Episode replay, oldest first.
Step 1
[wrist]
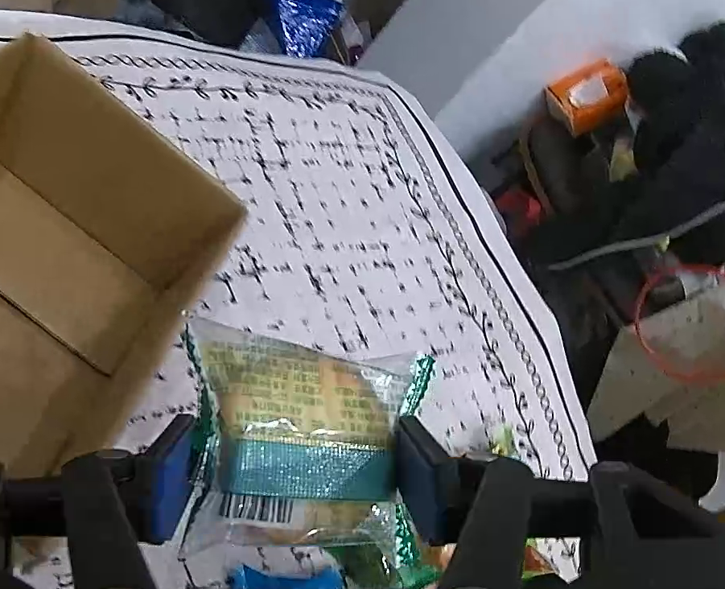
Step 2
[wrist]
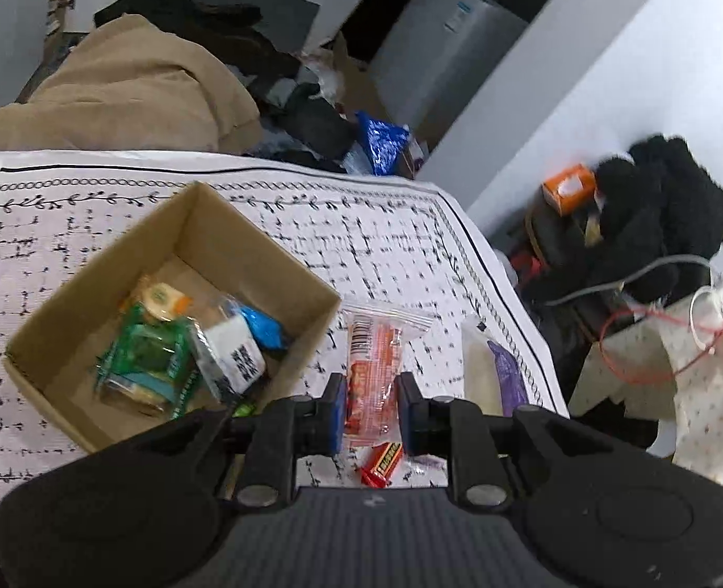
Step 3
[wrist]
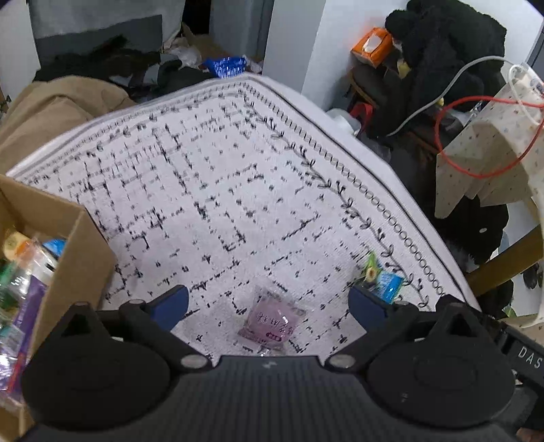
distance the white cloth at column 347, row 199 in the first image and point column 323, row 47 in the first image Somewhere around 79.9 cm.
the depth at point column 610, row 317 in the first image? I'd estimate 84.8 cm.
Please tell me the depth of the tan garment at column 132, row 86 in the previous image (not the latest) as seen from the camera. 49.6 cm or so.
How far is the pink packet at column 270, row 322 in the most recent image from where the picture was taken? Estimated at 18.7 cm.
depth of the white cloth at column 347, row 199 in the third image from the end 48.2 cm, roughly.
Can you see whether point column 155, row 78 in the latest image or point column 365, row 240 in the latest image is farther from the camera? Point column 155, row 78 in the latest image is more distant.
